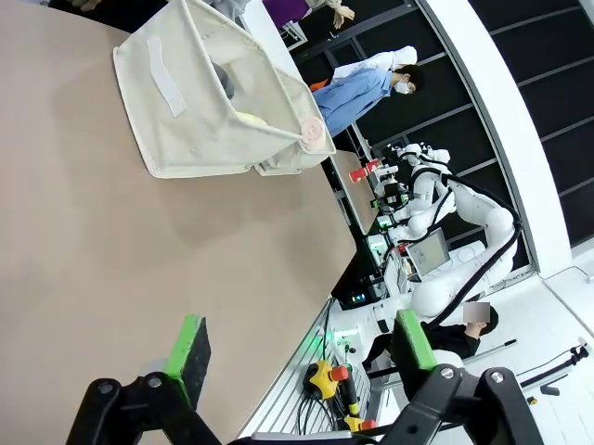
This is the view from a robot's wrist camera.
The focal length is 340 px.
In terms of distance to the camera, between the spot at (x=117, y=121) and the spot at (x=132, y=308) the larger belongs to the spot at (x=117, y=121).
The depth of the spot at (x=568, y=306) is 2589 millimeters.
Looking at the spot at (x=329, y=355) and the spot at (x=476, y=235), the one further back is the spot at (x=476, y=235).
